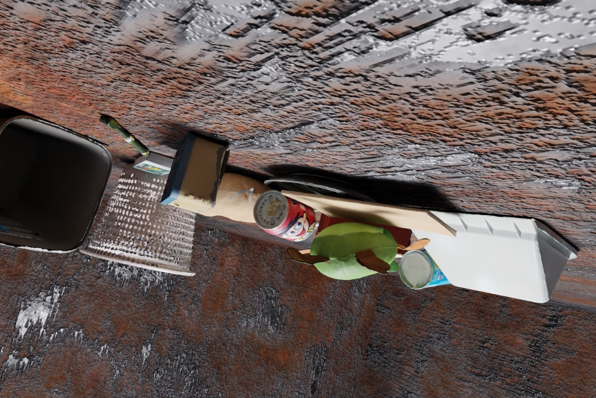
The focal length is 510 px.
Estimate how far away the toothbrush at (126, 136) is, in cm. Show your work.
Edge pixels: (101, 115), (149, 154)
True size across the line of sight ≈ 8.9 cm
Size in the image = √((149 - 101)² + (154 - 115)²) = 62 px
Depth = focal length × true size / size in the image = 510 × 8.9 / 62 = 73.2 cm
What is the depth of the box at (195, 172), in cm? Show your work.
Edge pixels: (206, 136), (185, 209)
True size across the line of sight ≈ 10.2 cm
Size in the image = √((206 - 185)² + (209 - 136)²) = 76 px
Depth = focal length × true size / size in the image = 510 × 10.2 / 76 = 68.4 cm
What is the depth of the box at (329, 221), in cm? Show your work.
Edge pixels: (319, 223), (410, 243)
True size across the line of sight ≈ 17.6 cm
Size in the image = √((410 - 319)² + (243 - 223)²) = 93 px
Depth = focal length × true size / size in the image = 510 × 17.6 / 93 = 96.5 cm
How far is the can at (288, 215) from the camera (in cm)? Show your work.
Edge pixels: (255, 203), (312, 232)
True size across the line of sight ≈ 9.9 cm
Size in the image = √((312 - 255)² + (232 - 203)²) = 64 px
Depth = focal length × true size / size in the image = 510 × 9.9 / 64 = 78.9 cm
